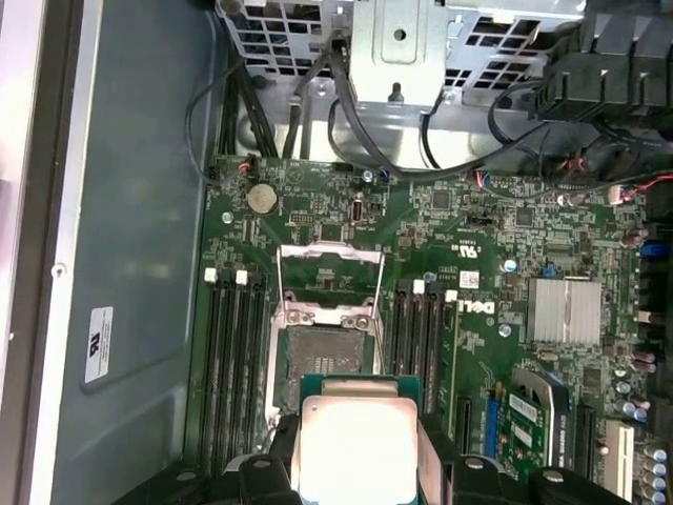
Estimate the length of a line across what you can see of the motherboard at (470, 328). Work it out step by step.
Physical span ≈ 30.2 cm
Endpoints: (194, 312), (637, 339)
Apparent span = √((637 - 194)² + (339 - 312)²) = 444 px
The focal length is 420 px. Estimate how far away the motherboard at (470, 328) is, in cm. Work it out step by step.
Depth = focal length · physical span / apparent span = 420 · 30.2 / 444 = 28.6 cm
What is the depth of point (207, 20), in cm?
27.4
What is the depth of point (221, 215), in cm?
28.9
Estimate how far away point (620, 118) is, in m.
0.231
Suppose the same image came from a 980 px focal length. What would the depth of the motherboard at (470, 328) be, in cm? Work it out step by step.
Depth = focal length · physical span / apparent span = 980 · 30.2 / 444 = 66.7 cm
